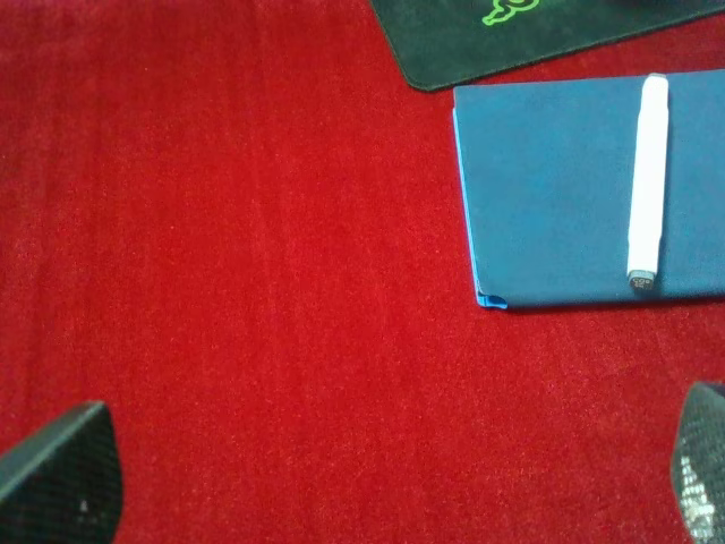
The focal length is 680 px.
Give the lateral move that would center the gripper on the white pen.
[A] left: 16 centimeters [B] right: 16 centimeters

B

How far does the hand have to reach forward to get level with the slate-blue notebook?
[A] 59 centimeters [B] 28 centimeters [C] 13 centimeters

B

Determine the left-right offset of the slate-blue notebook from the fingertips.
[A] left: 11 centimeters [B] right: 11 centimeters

B

